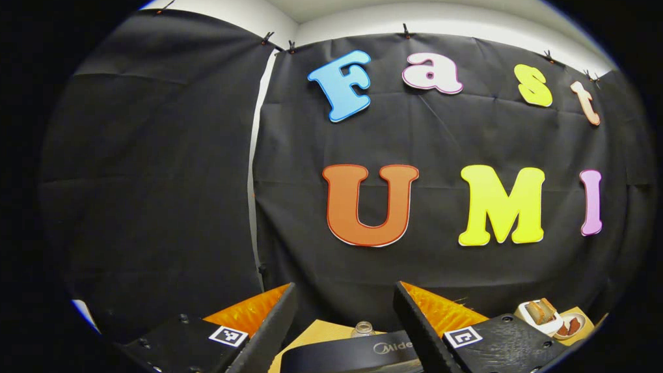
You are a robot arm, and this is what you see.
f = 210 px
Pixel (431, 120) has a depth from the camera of 22.8 in.
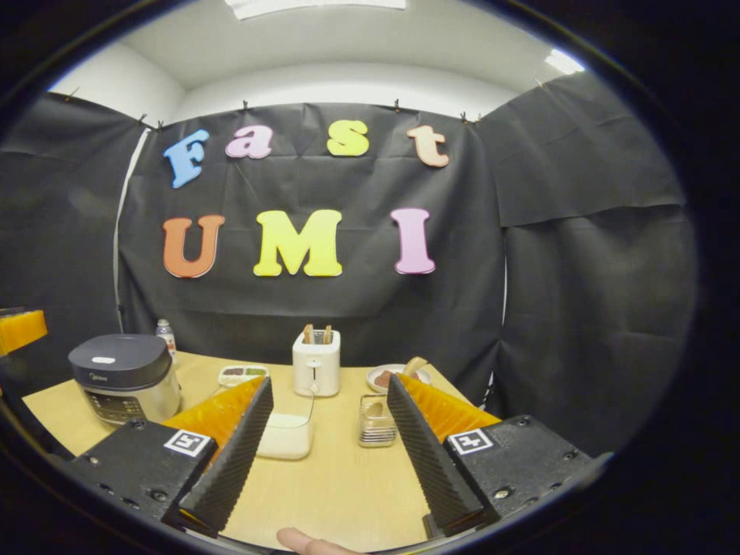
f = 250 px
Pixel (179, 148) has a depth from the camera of 30.8 in.
